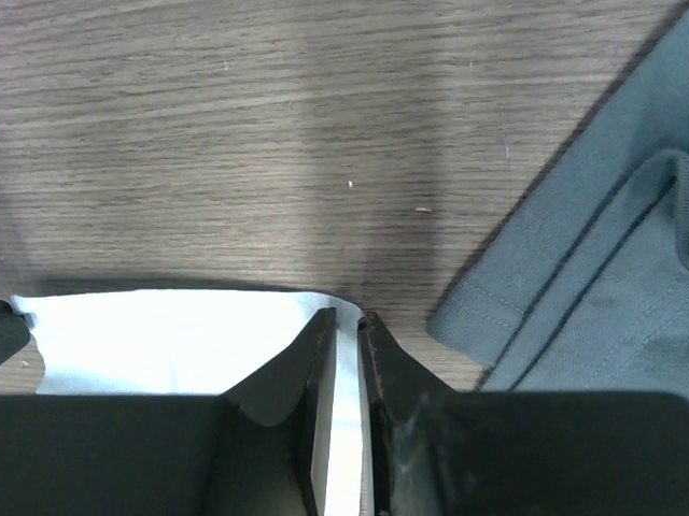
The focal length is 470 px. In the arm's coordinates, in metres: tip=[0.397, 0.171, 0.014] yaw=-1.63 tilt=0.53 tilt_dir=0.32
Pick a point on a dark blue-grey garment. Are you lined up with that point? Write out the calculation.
Dark blue-grey garment: pixel (638, 285)
Where the gripper would land: (344, 317)
Offset right in the image ≈ 0.081 m
Offset up in the image ≈ 0.022 m
Image right, in the arm's axes = (cos(yaw), sin(yaw)) = (cos(-1.63), sin(-1.63)) = (-0.059, -0.998)
Image up, in the arm's axes = (-sin(yaw), cos(yaw)) = (0.998, -0.059)
Move = offset right · image right + offset up · image up = 0.081 · (-0.059, -0.998) + 0.022 · (0.998, -0.059) = (0.017, -0.082) m
Goal = tip + move = (0.397, 0.171) + (0.017, -0.082) = (0.414, 0.089) m
Length of the move = √(0.017² + (-0.082)²) = 0.084 m
Lined up (within 0.02 m)? 0.084 ≥ 0.02, so no
